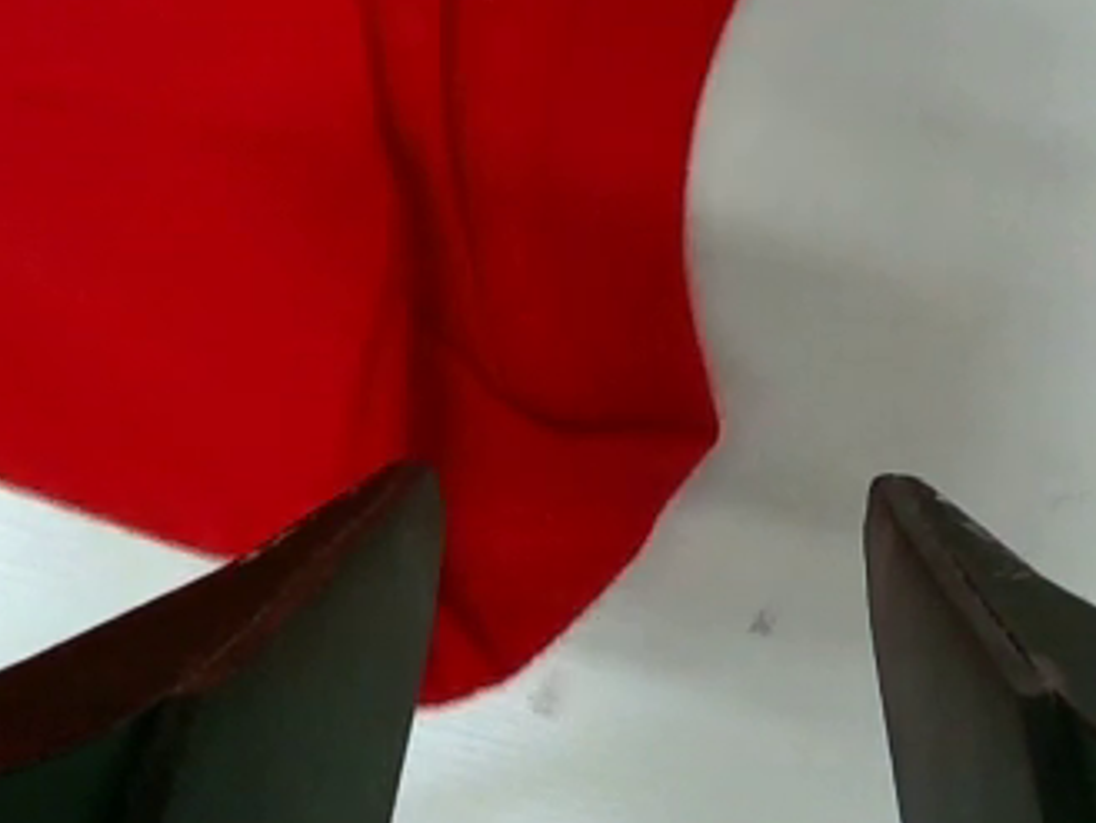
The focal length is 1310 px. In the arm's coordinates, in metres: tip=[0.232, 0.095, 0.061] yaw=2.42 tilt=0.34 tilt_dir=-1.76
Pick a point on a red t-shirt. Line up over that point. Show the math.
Red t-shirt: at (64, 171)
Spot straight below the gripper: (729, 276)
Gap right in the image ~ -0.101 m
Gap up in the image ~ 0.011 m
Image right, in the arm's axes = (cos(yaw), sin(yaw)) = (cos(2.42), sin(2.42)) = (-0.751, 0.661)
Image up, in the arm's axes = (-sin(yaw), cos(yaw)) = (-0.661, -0.751)
Move = gap right * image right + gap up * image up = -0.101 * (-0.751, 0.661) + 0.011 * (-0.661, -0.751) = (0.069, -0.075) m
New position = tip + move = (0.232, 0.095) + (0.069, -0.075) = (0.301, 0.020) m
Distance to move = sqrt(0.069**2 + (-0.075)**2) = 0.102 m
Lined up before the move (within 0.02 m)? 0.102 >= 0.02, so no
